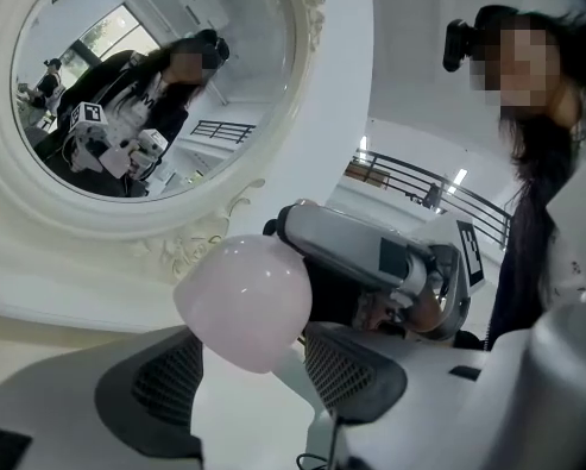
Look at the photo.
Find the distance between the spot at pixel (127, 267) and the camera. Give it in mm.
222

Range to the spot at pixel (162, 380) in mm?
47

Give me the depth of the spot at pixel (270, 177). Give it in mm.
435

